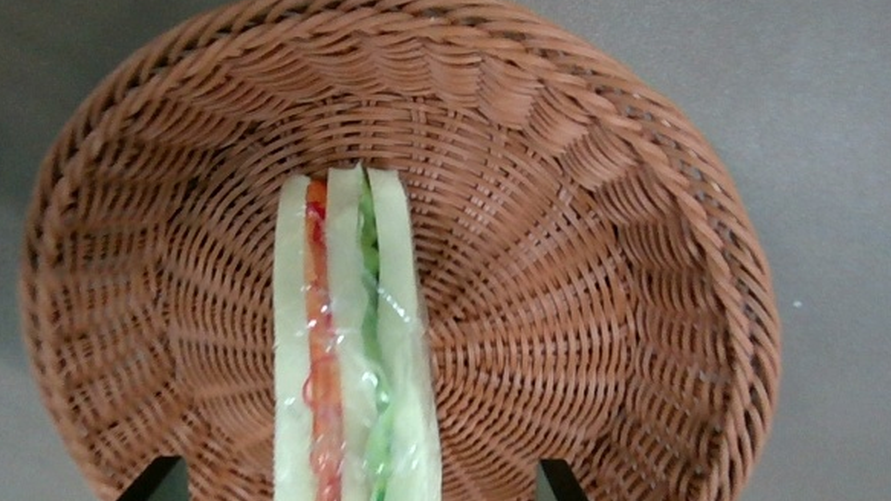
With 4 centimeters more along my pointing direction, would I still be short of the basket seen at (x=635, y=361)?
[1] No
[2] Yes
[2] Yes
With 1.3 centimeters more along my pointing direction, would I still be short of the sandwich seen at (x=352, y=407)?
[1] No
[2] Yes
[2] Yes
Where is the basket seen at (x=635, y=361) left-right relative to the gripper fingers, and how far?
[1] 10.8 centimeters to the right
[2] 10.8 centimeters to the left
[1] 10.8 centimeters to the right
